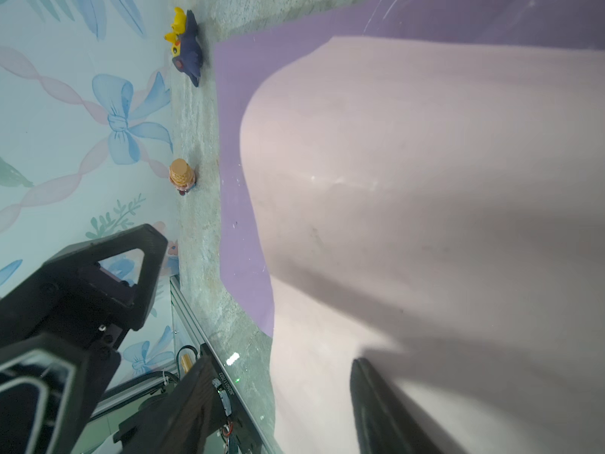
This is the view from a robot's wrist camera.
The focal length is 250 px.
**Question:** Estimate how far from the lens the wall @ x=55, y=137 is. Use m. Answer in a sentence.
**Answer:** The distance between the lens and the wall @ x=55, y=137 is 0.385 m.

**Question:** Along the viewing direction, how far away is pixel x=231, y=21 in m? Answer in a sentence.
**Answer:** Judging by eye, pixel x=231, y=21 is 0.251 m from the camera.

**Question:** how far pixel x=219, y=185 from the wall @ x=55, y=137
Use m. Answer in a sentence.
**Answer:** As the crow flies, pixel x=219, y=185 to the wall @ x=55, y=137 is 0.314 m.

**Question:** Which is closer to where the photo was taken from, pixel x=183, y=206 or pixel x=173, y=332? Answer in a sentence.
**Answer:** From the camera's viewpoint, the closer of pixel x=183, y=206 and pixel x=173, y=332 is pixel x=183, y=206.

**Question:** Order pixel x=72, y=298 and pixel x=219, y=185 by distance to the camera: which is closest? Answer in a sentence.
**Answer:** When pixel x=72, y=298 and pixel x=219, y=185 are compared by distance to the camera, the closer is pixel x=72, y=298.

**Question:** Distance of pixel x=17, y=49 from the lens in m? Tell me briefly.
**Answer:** Pixel x=17, y=49 is at a depth of 0.331 m.

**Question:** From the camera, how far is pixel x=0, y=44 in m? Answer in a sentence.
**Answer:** The estimated depth of pixel x=0, y=44 from the camera is 0.318 m.

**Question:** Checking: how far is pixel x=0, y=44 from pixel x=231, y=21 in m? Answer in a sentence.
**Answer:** In the real scene, pixel x=0, y=44 and pixel x=231, y=21 are separated by 0.358 m, point to point.

